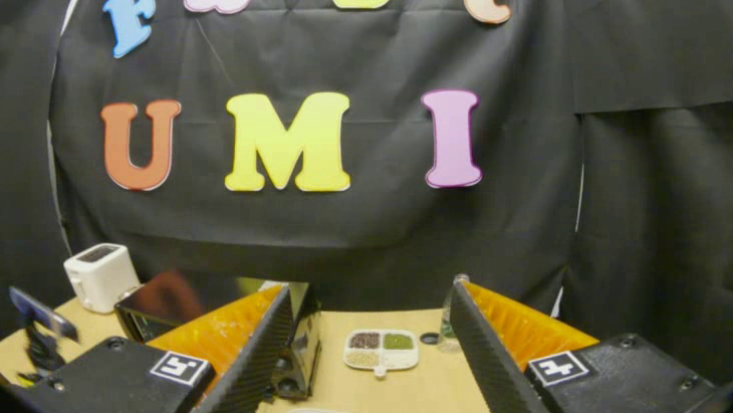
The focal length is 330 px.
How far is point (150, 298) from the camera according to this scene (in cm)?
51.9

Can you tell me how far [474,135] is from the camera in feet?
2.836

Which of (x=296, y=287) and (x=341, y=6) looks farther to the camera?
(x=341, y=6)

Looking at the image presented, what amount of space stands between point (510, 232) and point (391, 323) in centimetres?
47.0

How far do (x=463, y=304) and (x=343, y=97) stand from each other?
826 millimetres

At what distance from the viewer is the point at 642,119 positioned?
57.3 cm

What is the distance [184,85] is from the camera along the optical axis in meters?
0.785

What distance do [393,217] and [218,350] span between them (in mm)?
803

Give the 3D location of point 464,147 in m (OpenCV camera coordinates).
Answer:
(0.279, -0.185, 0.868)

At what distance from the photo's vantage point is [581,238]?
2.816 ft

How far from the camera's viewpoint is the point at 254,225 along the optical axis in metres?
0.885

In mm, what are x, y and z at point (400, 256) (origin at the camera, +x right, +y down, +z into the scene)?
(96, 167, 917)

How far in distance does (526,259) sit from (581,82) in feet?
2.186

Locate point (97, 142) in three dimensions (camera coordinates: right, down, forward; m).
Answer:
(-0.919, -0.196, 0.781)

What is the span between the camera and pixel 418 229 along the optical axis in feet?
2.971

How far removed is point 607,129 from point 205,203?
3.950ft

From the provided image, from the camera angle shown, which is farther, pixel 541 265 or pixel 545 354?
pixel 541 265

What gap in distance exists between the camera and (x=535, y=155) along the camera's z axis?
0.874 meters

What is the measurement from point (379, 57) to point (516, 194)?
0.623m

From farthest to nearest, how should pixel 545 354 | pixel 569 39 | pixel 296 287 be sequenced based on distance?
pixel 569 39 → pixel 296 287 → pixel 545 354

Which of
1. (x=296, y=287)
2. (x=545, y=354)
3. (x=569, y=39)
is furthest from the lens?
(x=569, y=39)

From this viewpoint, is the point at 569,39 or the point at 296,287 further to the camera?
the point at 569,39

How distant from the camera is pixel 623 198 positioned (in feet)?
2.235
